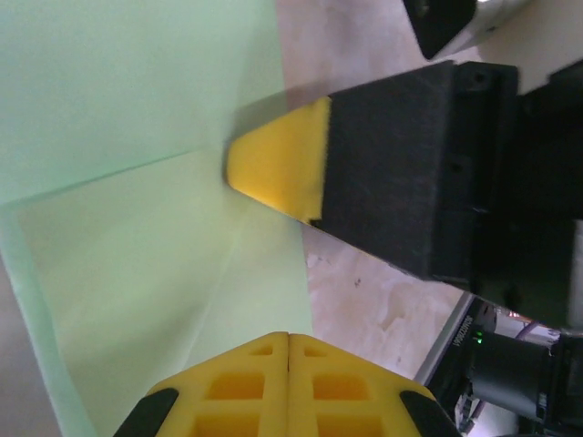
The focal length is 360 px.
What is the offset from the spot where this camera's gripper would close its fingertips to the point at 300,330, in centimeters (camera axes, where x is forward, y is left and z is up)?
(6.4, -0.6, -1.4)

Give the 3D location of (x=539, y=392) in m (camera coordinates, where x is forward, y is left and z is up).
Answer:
(0.280, -0.201, -0.136)

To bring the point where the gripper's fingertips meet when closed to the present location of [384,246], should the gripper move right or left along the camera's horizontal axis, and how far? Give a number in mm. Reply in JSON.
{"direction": "right", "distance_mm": 25}

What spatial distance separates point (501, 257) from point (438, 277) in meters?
0.017

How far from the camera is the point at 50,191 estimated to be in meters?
0.083

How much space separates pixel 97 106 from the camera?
0.089 meters

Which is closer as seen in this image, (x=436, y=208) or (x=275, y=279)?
(x=436, y=208)

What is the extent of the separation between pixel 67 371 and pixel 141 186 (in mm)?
51

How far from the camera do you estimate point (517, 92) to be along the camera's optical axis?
0.101m

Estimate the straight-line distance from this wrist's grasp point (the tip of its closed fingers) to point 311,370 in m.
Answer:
0.023

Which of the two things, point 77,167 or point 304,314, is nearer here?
point 77,167

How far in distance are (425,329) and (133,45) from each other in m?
0.265

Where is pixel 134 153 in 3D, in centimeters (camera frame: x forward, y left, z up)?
(9.7, 4.1, 1.9)

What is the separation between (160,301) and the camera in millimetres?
107

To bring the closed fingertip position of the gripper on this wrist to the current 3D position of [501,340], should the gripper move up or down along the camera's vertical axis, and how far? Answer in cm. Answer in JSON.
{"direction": "down", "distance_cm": 7.4}

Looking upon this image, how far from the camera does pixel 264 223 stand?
0.136 meters

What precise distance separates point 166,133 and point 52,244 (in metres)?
0.042

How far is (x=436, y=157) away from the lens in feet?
0.306

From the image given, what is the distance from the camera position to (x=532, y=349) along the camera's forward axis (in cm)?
30.3

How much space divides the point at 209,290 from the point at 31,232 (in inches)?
2.16

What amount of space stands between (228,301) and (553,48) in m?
0.136

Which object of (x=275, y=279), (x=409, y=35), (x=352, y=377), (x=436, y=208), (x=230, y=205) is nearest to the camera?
(x=352, y=377)

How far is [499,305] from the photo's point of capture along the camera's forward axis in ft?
0.308

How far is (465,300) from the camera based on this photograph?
0.339 meters

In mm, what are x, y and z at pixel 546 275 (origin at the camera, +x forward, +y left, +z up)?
(80, -59, -12)

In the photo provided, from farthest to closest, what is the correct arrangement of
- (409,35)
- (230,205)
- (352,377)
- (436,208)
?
1. (409,35)
2. (230,205)
3. (436,208)
4. (352,377)
